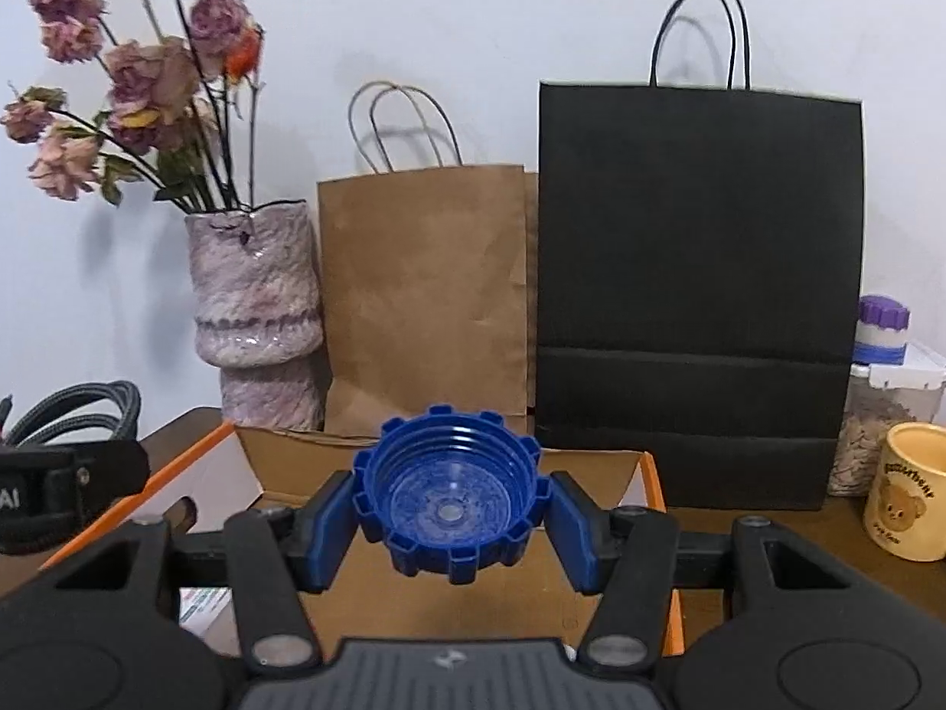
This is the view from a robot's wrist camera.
### In camera depth, does carrying the yellow bear mug to the blue cap at 448,489 take it farther from the lens or closer to the lens?
closer

### If the blue cap at 448,489 were picked up and set down at the yellow bear mug, which way would it have moved across the image: left or right?
right

### Would you say the blue cap at 448,489 is narrower than 0.02m? Answer yes or no.
no

